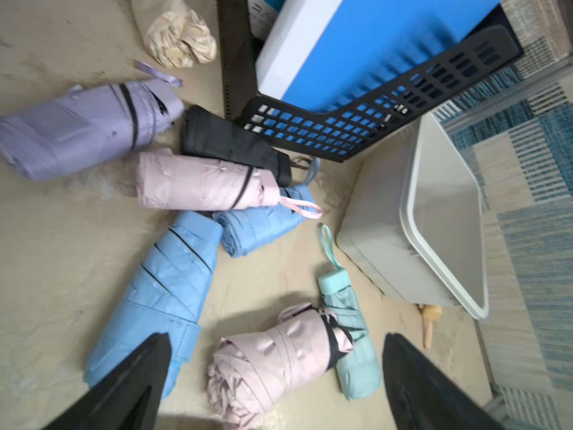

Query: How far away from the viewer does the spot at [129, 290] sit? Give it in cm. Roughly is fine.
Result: 21 cm
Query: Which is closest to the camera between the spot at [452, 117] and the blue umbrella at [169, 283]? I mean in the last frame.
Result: the blue umbrella at [169, 283]
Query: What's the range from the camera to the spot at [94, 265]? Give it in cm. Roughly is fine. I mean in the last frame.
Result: 22 cm
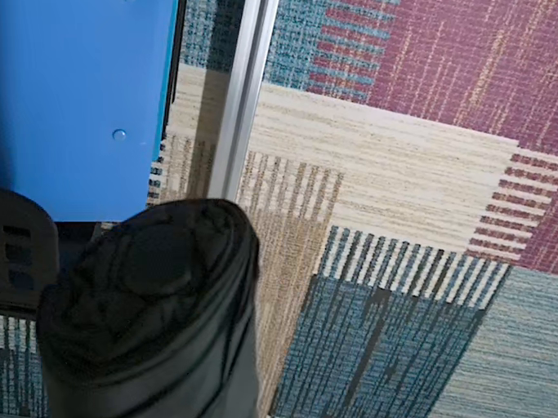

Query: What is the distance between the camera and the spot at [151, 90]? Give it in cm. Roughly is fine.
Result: 30 cm
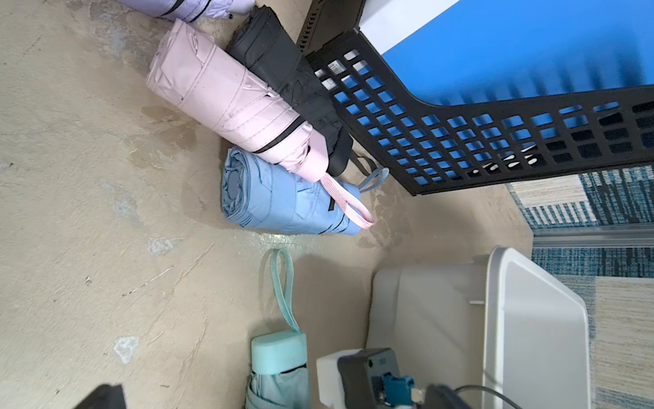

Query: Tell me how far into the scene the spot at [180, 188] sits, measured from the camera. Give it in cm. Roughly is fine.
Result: 26 cm
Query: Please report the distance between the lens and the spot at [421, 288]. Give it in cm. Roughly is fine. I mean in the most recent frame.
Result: 36 cm
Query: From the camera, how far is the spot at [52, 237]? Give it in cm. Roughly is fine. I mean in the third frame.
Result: 19 cm
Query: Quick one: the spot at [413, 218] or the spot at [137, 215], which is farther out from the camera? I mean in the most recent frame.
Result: the spot at [413, 218]
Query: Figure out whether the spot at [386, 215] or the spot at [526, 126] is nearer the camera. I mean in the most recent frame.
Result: the spot at [526, 126]
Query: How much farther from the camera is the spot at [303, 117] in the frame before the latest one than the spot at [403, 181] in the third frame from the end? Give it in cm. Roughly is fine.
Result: 18 cm
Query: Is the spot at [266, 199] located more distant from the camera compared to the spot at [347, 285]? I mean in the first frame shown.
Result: no
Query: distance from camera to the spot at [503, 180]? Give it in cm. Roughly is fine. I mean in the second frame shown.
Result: 58 cm
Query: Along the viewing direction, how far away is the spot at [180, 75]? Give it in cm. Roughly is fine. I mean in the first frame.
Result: 33 cm
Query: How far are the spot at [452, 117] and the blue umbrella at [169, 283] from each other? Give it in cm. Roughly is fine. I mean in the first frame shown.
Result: 95 cm
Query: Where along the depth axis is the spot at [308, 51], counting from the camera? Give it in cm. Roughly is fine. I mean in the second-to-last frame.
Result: 49 cm
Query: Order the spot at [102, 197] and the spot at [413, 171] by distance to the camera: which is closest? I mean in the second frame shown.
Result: the spot at [102, 197]
